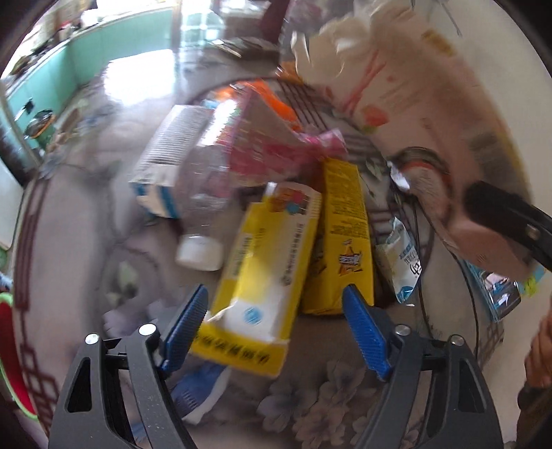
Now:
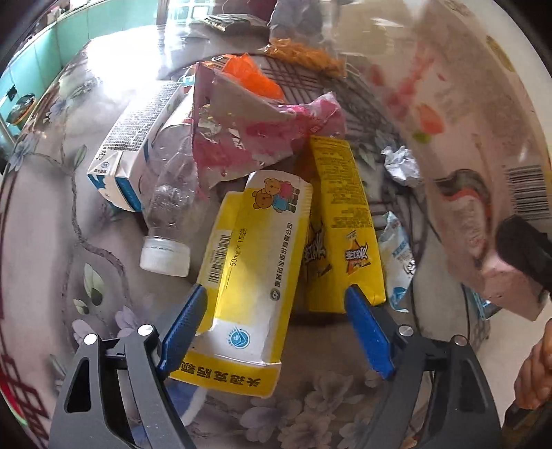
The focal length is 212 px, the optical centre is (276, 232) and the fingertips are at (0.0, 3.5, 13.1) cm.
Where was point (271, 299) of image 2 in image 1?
[282, 284]
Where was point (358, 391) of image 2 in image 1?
[370, 384]
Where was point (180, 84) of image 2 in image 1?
[205, 108]
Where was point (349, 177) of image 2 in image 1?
[351, 193]
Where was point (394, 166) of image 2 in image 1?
[397, 176]
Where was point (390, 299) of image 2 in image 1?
[398, 296]
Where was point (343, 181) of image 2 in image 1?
[346, 197]
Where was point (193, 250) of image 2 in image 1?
[223, 248]
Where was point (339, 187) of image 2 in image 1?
[341, 200]
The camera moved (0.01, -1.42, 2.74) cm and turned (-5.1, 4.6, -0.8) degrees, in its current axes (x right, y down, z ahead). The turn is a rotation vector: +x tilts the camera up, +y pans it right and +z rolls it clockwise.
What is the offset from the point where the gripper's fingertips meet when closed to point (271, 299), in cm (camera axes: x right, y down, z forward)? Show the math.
Same point in image 1: (282, 284)
Lens distortion: small
Corrected for the turn = (282, 284) rotated by (5.1, -4.6, 0.8) degrees = (264, 264)
Parallax in y = 264 − 299 = -35 px
Pixels from centre = 264 − 232 = 32 px
Depth = (focal length × move down − pixels from centre × move ahead) ÷ parallax = (212 × (-1.42) − 32 × 2.74) ÷ (-35) = (-301.04 − 87.68) ÷ (-35) = -388.72 ÷ (-35) = 11.1 cm
Right of the camera = (x − centre x) × depth ÷ focal length = (271 − 276) × 11.1 ÷ 212 = -0.3 cm
Down from the camera = (y − centre y) × depth ÷ focal length = (299 − 232) × 11.1 ÷ 212 = 3.5 cm
Offset = (right, down, depth) − fingertips = (-0.3, 3.5, 11.1) − (0.0, 3.5, 13.1) = (-0.3, 0.0, -2.0) cm
Between the fingers? yes
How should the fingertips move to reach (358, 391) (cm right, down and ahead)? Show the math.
Same point in image 1: (370, 384)
Lens distortion: too large to triangulate
Depth by eye ≈ 15.5 cm
Right of the camera ≈ 8.1 cm
Down from the camera ≈ 15.8 cm
Offset = (right, down, depth) − fingertips = (8.1, 15.8, 15.5) − (0.0, 3.5, 13.1) = (8.1, 12.3, 2.4) cm
Between the fingers? no
